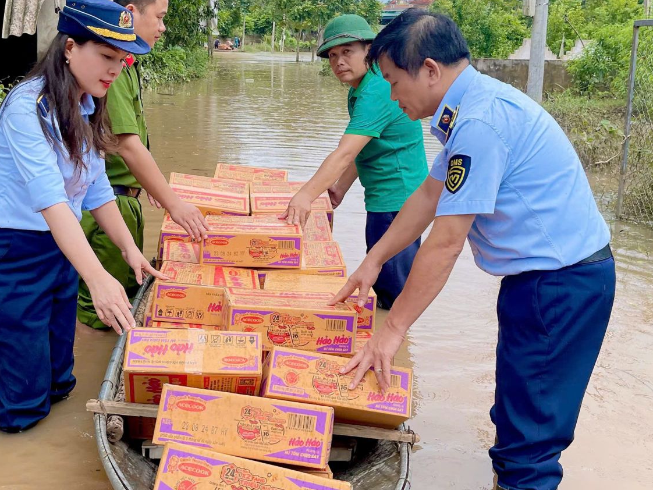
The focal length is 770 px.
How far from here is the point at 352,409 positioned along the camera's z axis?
2.68 m

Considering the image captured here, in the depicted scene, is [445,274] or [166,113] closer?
[445,274]

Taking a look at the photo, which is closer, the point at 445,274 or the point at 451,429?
the point at 445,274

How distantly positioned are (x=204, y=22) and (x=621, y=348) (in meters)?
27.8

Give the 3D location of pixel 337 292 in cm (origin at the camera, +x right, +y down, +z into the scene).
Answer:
(5, 20, 327)

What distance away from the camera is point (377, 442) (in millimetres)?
2894

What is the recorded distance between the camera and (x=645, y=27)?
304 inches

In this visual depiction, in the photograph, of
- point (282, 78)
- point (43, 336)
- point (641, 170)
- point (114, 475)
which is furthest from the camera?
point (282, 78)

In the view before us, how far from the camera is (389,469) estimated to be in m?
2.71

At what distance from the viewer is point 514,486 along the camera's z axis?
2975 mm

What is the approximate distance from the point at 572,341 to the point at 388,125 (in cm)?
206

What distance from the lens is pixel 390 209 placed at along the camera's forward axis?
4.60 m

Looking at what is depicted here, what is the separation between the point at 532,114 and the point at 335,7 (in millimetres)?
40451

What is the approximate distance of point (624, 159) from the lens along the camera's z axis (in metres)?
7.66

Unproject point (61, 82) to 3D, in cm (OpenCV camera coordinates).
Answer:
(-101, -62, 287)

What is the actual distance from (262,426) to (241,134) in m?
10.9

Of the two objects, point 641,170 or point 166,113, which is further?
point 166,113

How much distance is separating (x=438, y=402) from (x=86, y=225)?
210cm

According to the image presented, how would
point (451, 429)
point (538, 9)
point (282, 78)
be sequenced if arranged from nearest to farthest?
1. point (451, 429)
2. point (538, 9)
3. point (282, 78)

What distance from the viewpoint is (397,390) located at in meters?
2.76

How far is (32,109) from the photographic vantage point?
2.83 metres

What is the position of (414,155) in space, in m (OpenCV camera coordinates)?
(0.53, -0.55, 4.61)

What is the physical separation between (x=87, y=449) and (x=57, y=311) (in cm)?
62
